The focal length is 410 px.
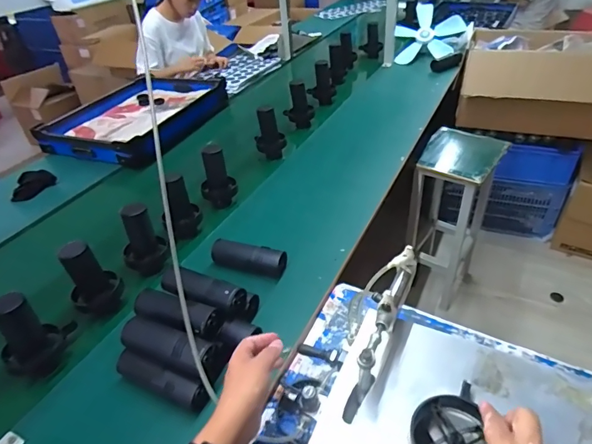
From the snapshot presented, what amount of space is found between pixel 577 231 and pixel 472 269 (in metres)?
0.475

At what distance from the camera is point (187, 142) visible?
1.488 m

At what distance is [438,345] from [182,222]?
2.130ft

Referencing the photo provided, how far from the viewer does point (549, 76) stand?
1582mm

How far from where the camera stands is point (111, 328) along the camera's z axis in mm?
824

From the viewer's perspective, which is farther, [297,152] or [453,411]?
[297,152]

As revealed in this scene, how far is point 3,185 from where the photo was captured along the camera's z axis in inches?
50.59

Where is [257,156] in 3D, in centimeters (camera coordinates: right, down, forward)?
(-12.8, -21.9, 136.2)

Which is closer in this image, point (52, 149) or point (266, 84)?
point (52, 149)

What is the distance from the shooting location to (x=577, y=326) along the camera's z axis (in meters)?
1.652

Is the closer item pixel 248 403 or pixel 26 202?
pixel 248 403

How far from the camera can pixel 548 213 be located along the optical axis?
193.4cm

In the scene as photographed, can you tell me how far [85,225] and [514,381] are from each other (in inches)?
46.71

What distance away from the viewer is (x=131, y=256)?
93.8cm

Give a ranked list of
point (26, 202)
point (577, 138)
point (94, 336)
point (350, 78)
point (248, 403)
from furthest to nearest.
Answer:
point (350, 78) > point (577, 138) > point (26, 202) > point (94, 336) > point (248, 403)

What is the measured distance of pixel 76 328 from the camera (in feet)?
2.606

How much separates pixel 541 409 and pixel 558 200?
1715mm

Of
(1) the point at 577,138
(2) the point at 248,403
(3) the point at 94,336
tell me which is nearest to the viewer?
(2) the point at 248,403

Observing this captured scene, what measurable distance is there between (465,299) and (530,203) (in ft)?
1.953

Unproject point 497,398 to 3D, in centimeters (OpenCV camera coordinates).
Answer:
(24.6, 21.6, 49.6)

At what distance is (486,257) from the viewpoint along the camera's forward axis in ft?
6.272

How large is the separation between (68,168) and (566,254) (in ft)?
6.965

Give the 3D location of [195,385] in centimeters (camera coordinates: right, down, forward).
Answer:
(-16.1, 26.0, 64.6)
